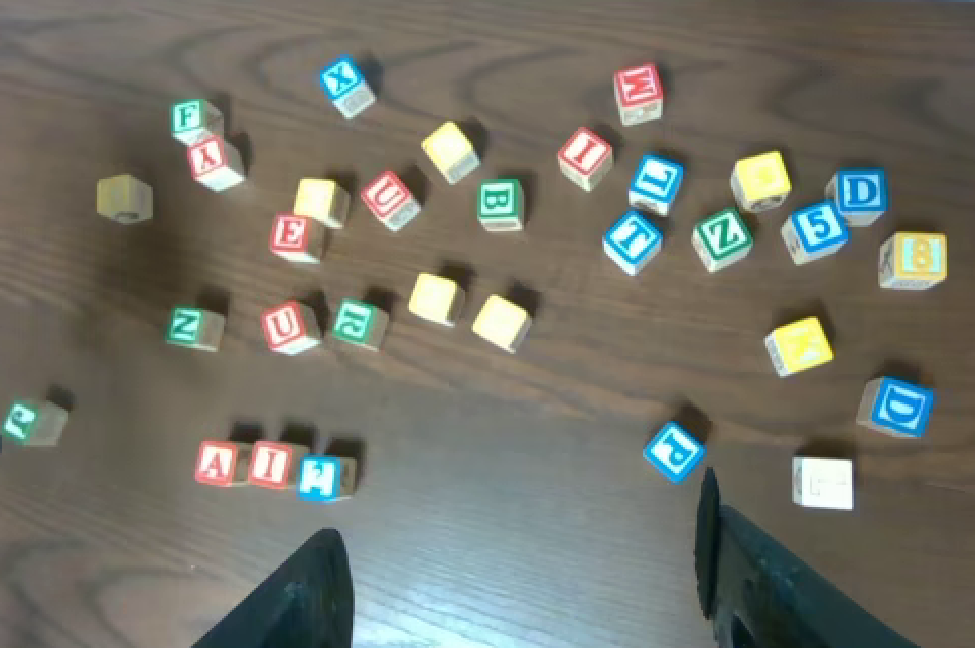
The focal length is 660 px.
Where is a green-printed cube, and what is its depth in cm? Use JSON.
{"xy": [722, 234], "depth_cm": 44.8}
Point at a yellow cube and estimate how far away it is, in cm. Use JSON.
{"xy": [798, 345], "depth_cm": 42.6}
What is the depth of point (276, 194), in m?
0.552
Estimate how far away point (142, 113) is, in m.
0.593
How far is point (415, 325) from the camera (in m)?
0.509
